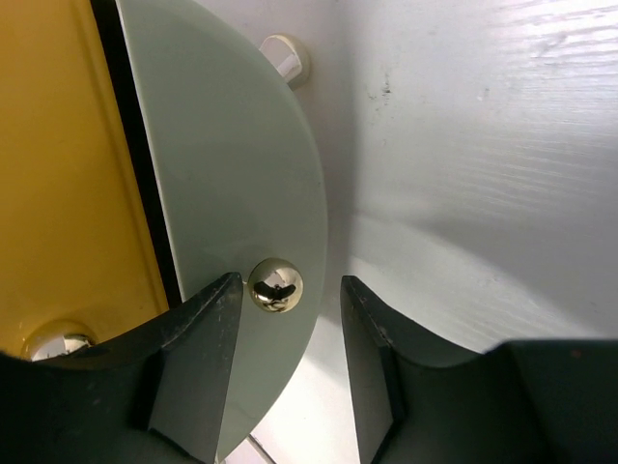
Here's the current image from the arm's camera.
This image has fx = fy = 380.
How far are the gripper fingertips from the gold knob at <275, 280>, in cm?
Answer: ~0.8 cm
